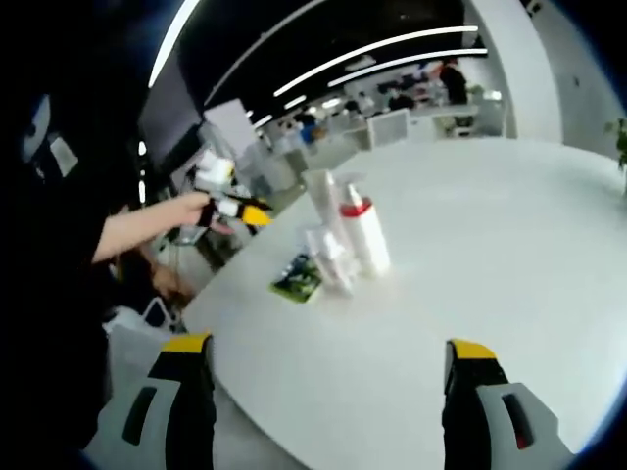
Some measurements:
### Is the surface at (x=158, y=240) in excess of 30 inches from the lens? Reply YES or NO.
YES

### Can you tell if the surface at (x=502, y=200) is more than 32 inches away from the camera? Reply YES or NO.
NO

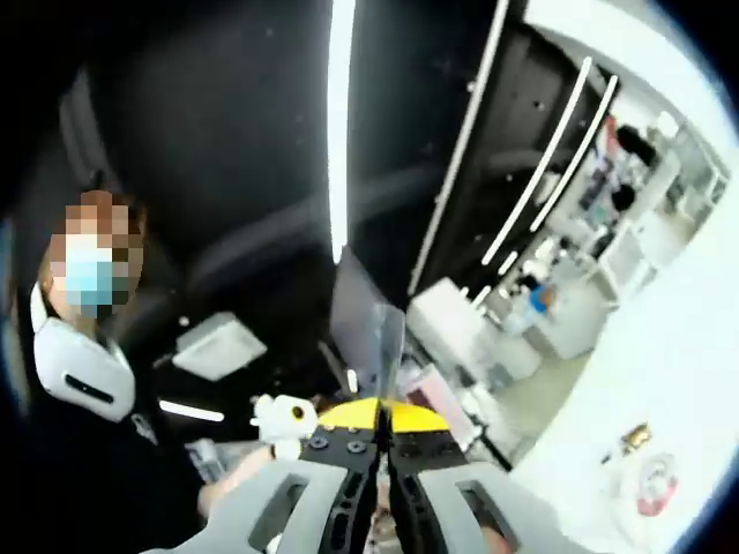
### Is the surface at (x=290, y=281) in excess of 200 inches from the lens? Reply YES or NO.
NO

### Can you tell if the surface at (x=498, y=176) is more than 200 inches away from the camera? Reply YES or NO.
NO

